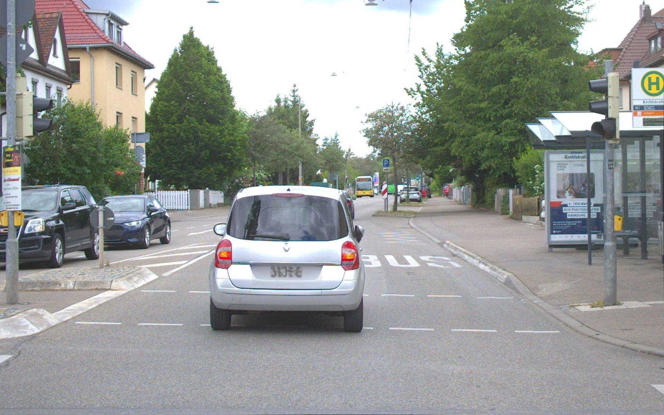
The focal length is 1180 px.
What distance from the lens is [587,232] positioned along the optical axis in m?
25.3

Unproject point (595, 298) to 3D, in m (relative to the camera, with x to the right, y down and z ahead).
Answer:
(3.73, 1.33, 16.60)

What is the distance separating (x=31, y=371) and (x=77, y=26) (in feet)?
193

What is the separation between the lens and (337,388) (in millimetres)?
9449

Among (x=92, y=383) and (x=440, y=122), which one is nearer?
(x=92, y=383)

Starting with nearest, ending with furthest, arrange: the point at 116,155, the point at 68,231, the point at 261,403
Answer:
1. the point at 261,403
2. the point at 68,231
3. the point at 116,155

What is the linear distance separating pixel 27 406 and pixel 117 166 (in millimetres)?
44573

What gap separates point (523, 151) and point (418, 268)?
34045mm

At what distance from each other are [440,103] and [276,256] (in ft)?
155

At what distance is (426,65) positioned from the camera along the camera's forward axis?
61.6 meters

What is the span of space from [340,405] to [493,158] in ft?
159

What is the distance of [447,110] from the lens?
58.5 meters

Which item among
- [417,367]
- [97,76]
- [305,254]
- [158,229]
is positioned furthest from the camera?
[97,76]

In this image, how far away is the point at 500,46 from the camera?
5765cm

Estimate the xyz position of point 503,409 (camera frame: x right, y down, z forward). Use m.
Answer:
(1.26, 1.49, 8.62)

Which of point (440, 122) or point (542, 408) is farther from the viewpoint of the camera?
point (440, 122)

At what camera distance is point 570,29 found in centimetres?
5548

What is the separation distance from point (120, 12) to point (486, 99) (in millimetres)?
23026

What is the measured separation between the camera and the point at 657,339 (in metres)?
12.4

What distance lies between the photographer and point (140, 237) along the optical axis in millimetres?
30579

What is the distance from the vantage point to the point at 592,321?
46.5 feet

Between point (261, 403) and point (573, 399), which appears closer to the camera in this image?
point (261, 403)

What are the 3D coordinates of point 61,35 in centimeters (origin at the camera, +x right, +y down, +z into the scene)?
(-1255, -779, 5548)
